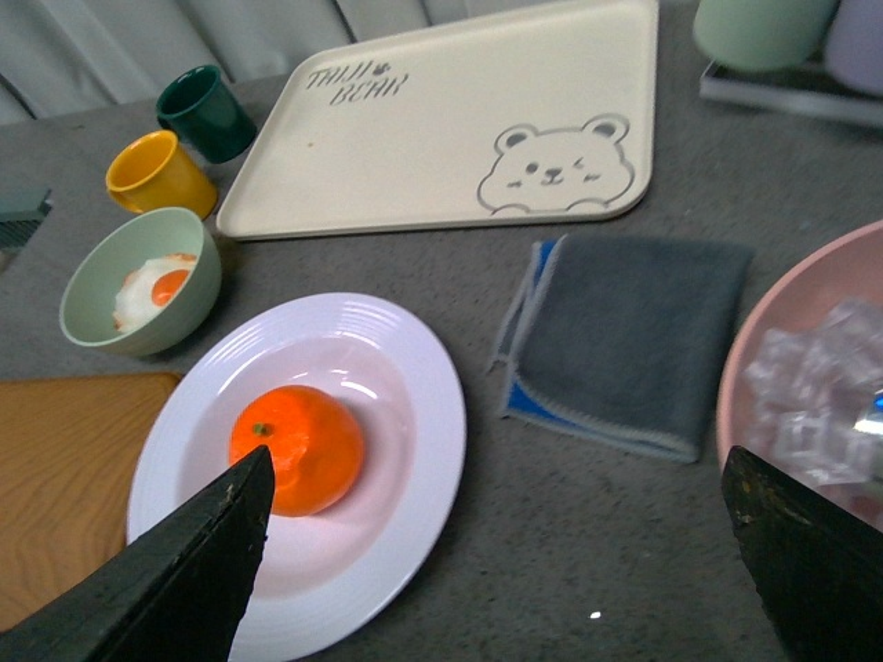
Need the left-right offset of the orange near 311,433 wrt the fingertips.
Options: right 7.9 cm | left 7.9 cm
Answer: left 7.9 cm
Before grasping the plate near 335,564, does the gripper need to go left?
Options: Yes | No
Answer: Yes
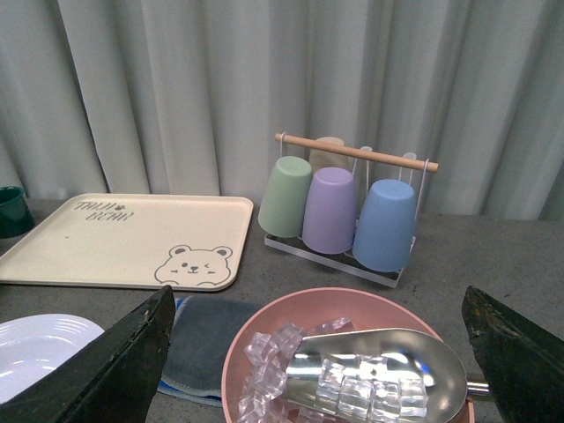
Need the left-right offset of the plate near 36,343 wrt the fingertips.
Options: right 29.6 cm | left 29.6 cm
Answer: left 29.6 cm
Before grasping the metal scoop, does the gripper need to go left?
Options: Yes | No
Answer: No
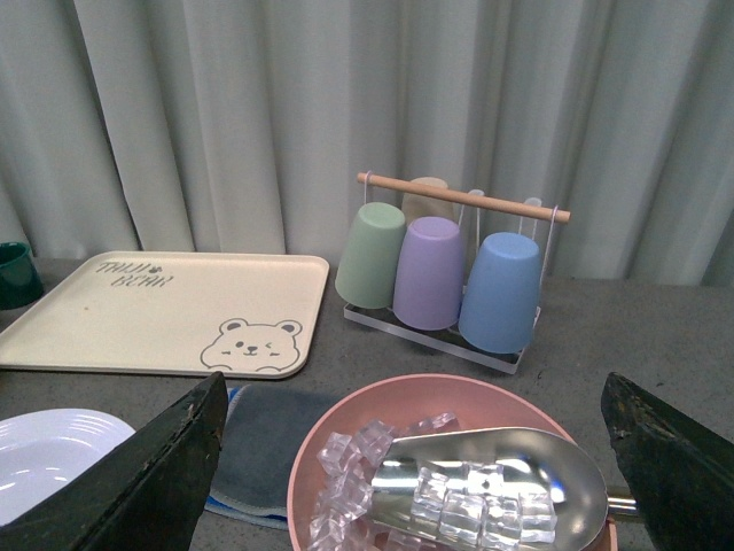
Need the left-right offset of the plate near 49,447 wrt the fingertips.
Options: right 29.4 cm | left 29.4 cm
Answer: left 29.4 cm
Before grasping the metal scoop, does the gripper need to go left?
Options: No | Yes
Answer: No
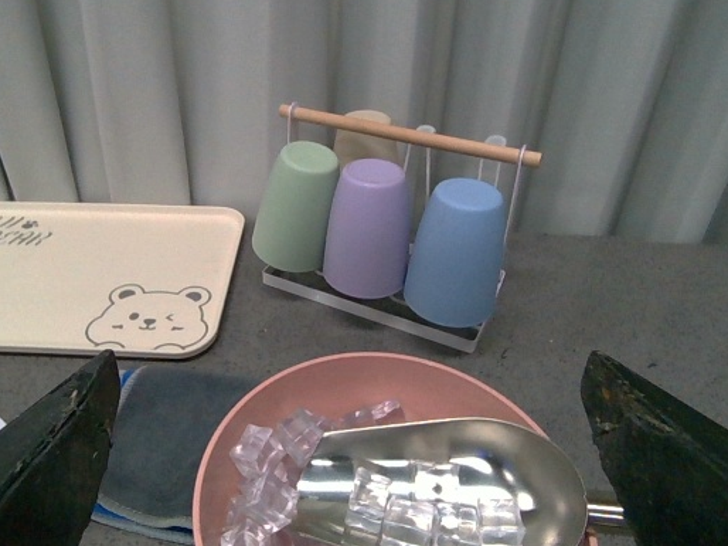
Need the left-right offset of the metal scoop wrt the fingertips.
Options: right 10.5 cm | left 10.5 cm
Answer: right 10.5 cm
